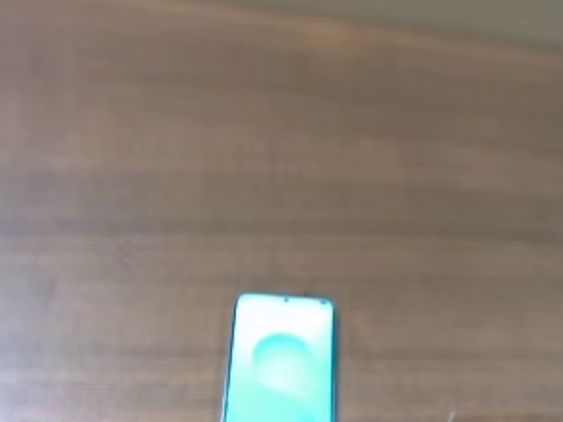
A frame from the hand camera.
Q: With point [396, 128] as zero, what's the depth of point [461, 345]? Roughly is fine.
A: -10 centimetres
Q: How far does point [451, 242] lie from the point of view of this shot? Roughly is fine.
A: 48 centimetres
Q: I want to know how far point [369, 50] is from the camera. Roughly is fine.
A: 57 centimetres
